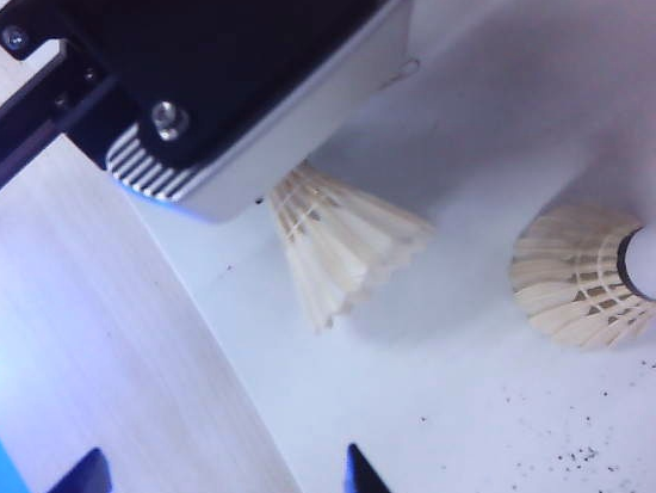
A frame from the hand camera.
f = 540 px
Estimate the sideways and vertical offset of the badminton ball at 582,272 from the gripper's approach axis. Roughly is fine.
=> Right 12 cm, down 3 cm
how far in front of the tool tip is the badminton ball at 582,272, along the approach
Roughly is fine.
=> About 11 cm
